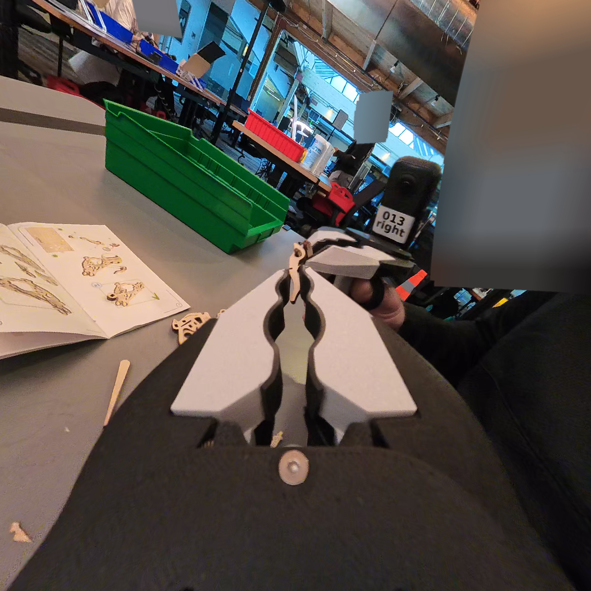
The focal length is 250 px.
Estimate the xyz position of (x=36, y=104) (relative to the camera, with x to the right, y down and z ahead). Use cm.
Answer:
(-49.8, -36.7, 47.7)

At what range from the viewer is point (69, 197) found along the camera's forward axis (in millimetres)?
327

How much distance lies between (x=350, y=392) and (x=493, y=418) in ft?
0.778

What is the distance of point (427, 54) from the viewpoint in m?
3.162

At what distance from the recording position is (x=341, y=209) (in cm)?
214.4

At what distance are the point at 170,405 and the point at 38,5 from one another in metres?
2.664

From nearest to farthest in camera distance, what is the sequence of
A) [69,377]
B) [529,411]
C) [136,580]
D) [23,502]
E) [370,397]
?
[136,580], [370,397], [23,502], [69,377], [529,411]

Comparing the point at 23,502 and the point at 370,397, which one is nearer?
the point at 370,397

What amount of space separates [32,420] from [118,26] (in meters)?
3.346

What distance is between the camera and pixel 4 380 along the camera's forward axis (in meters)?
0.159

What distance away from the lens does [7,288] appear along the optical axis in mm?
169

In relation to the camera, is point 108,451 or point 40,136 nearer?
point 108,451

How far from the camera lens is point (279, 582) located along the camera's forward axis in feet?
0.120

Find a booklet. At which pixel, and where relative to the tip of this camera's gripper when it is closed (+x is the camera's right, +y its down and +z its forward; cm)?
[80,275], offset (-21.1, -0.4, 9.1)

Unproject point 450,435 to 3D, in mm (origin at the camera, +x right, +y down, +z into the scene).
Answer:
(36, 33, 58)

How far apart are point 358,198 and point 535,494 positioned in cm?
248.6

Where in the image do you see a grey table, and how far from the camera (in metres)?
(64,179), 0.349 metres

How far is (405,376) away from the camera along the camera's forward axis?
7.2 centimetres

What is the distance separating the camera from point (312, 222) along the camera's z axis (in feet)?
7.923
